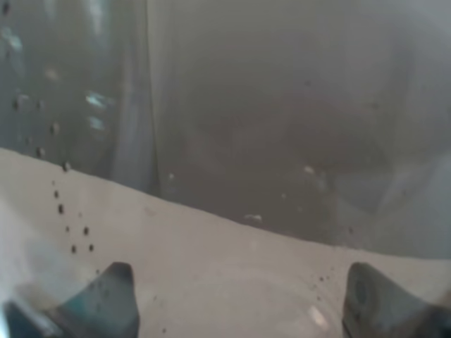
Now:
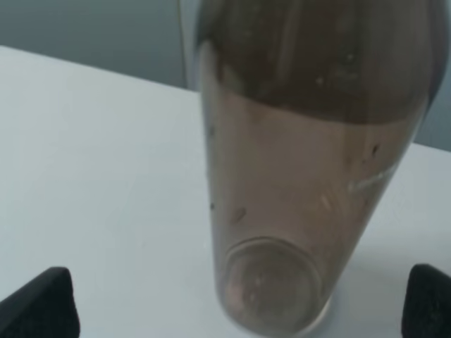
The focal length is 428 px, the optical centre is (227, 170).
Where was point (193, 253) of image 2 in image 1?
out of view
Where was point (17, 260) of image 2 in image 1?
out of view
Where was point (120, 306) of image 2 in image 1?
out of view
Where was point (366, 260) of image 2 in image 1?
out of view
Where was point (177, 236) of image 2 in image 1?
out of view
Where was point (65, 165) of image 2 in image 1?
out of view
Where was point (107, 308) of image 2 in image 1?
out of view
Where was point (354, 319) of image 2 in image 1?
out of view
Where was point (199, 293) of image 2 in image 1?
out of view
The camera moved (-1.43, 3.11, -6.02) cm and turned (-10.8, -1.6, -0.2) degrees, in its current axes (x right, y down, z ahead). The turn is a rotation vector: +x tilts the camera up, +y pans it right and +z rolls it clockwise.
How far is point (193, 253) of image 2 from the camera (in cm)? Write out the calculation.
Match in image 1: out of view, so can't triangulate
Depth ≈ 26.2 cm
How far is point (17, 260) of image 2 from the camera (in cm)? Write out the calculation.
Match in image 1: out of view, so can't triangulate
Depth ≈ 24.9 cm
